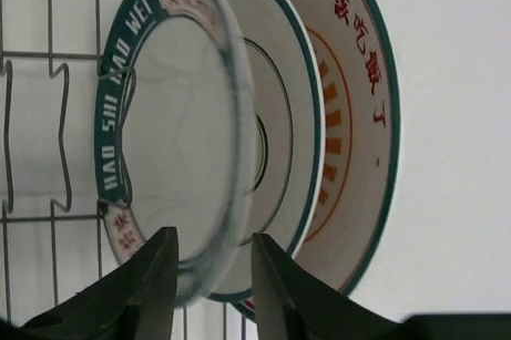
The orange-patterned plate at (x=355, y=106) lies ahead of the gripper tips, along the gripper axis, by 5.4 centimeters.
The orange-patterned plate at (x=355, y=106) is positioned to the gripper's right.
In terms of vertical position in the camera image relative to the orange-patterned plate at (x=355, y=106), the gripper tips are further down.
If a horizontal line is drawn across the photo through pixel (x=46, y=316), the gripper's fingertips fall above it.
